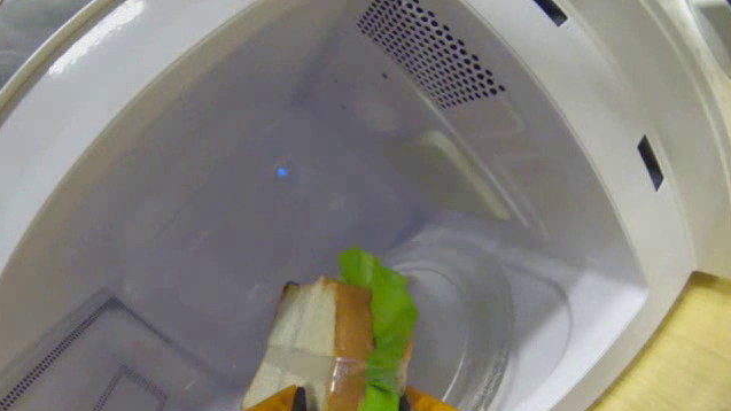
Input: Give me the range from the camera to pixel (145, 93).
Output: ~0.075 m
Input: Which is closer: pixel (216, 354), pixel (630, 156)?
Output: Pixel (630, 156)
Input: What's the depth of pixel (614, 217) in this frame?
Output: ~0.114 m
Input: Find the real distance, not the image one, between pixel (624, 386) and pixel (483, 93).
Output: ~0.163 m
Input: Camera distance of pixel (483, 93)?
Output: ~0.124 m
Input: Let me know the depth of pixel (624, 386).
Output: ~0.123 m
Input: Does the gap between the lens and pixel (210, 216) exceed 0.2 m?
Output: Yes
